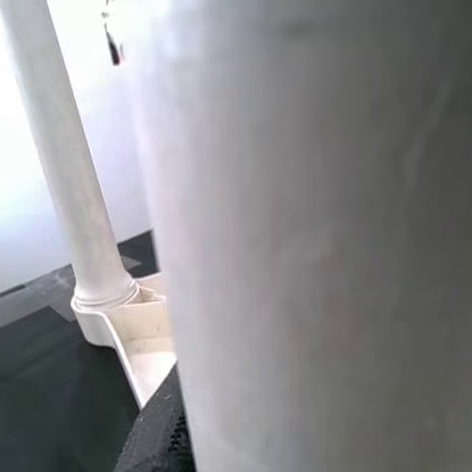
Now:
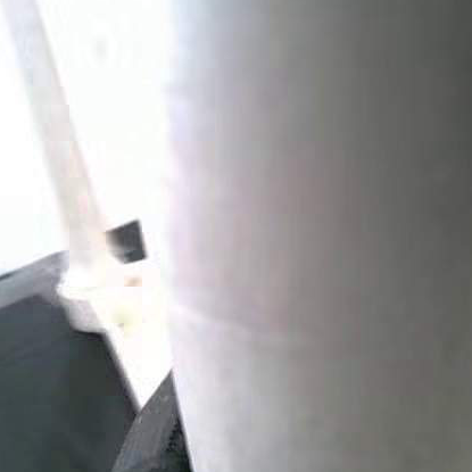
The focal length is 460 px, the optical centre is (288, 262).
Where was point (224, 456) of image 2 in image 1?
out of view
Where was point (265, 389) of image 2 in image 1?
out of view
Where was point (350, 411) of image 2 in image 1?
out of view
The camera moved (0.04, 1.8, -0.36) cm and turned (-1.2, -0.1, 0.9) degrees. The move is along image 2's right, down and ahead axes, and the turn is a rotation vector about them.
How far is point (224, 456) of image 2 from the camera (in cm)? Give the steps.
Match in image 1: out of view, so can't triangulate
Depth ≈ 6.1 cm
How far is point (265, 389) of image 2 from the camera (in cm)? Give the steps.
Match in image 1: out of view, so can't triangulate
Depth ≈ 5.4 cm
